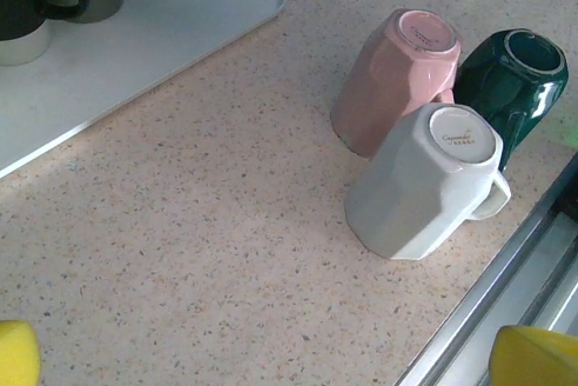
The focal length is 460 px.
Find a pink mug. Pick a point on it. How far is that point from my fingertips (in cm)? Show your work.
Where the fingertips would meet: pixel (262, 348), depth ≈ 9.3 cm
Pink mug: pixel (397, 75), depth ≈ 33.6 cm
Forward = object depth - fingertip depth = 33.6 - 9.3 = 24.3 cm
Right of the fingertips ≈ 10.3 cm
Down from the fingertips ≈ -11.1 cm
Total distance = √(forward² + right² + down²) = √(24.3² + 10.3² + (-11.1)²) = 28.6 cm
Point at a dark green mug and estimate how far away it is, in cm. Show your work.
Location: (515, 87)
Edge pixels: (466, 58), (542, 118)
Apparent size = √((542 - 466)² + (118 - 58)²) = 97 px
True size ≈ 7.3 cm
Distance from the camera = focal length · true size / apparent size = 460 · 7.3 / 97 = 34.6 cm
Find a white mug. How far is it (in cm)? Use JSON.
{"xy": [427, 181], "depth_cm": 28.3}
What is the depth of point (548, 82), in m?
0.328
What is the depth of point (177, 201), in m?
0.359
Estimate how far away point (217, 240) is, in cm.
34.6
